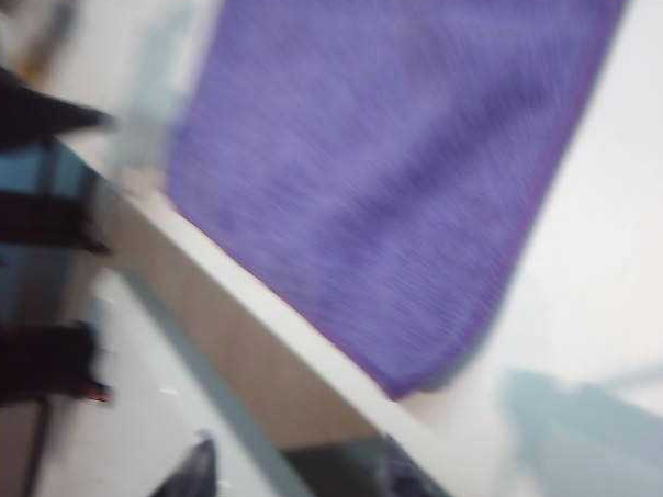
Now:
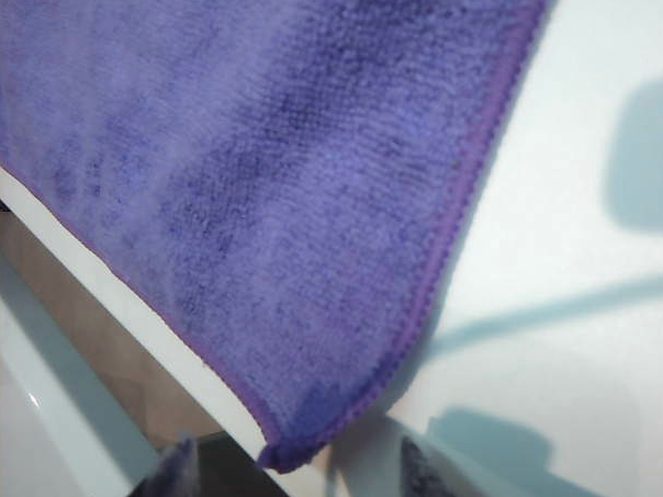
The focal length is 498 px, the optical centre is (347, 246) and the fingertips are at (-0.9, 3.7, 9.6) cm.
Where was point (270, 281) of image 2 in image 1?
[387, 284]
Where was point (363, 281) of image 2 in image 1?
[453, 281]
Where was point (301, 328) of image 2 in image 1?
[406, 316]
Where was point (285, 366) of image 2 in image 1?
[393, 342]
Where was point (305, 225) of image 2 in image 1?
[415, 247]
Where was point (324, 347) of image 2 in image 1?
[422, 327]
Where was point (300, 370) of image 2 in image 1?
[404, 343]
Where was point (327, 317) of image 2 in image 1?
[426, 306]
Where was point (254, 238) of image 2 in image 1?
[378, 256]
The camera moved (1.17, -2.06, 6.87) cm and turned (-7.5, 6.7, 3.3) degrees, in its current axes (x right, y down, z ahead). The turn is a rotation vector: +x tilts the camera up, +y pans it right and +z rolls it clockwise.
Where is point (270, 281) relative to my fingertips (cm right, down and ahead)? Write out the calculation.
In image 1: (387, 284)
Lens distortion: small
Corrected for the turn = (387, 284) rotated by (7.5, -6.7, -3.3) degrees = (329, 218)
Parallax in y = 218 - 281 = -63 px
Pixels from centre = 218 - 246 = -28 px
Depth = (focal length · move down - pixels from centre · move ahead) / parallax = (498 · (-2.06) - (-28) · 6.87) / (-63) = (-1025.88 - (-192.36)) / (-63) = -833.52 / (-63) = 13.2 cm
Right of the camera = (x - centre x) · depth / focal length = (270 - 347) · 13.2 / 498 = -2.0 cm
Down from the camera = (y - centre y) · depth / focal length = (281 - 246) · 13.2 / 498 = 0.9 cm
From the fingertips = (right, down, depth) - fingertips = (-2.0, 0.9, 13.2) - (-0.9, 3.7, 9.6) = (-1.1, -2.8, 3.6) cm
Is that point where the fingertips would close? no
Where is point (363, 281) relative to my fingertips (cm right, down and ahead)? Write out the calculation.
In image 1: (453, 281)
Lens distortion: small
Corrected for the turn = (453, 281) rotated by (7.5, -6.7, -3.3) degrees = (393, 211)
Parallax in y = 211 - 281 = -70 px
Pixels from centre = 211 - 246 = -35 px
Depth = (focal length · move down - pixels from centre · move ahead) / parallax = (498 · (-2.06) - (-35) · 6.87) / (-70) = (-1025.88 - (-240.45)) / (-70) = -785.43 / (-70) = 11.2 cm
Right of the camera = (x - centre x) · depth / focal length = (363 - 347) · 11.2 / 498 = 0.4 cm
Down from the camera = (y - centre y) · depth / focal length = (281 - 246) · 11.2 / 498 = 0.8 cm
From the fingertips = (right, down, depth) - fingertips = (0.4, 0.8, 11.2) - (-0.9, 3.7, 9.6) = (1.3, -2.9, 1.6) cm
Is that point where the fingertips would close? no
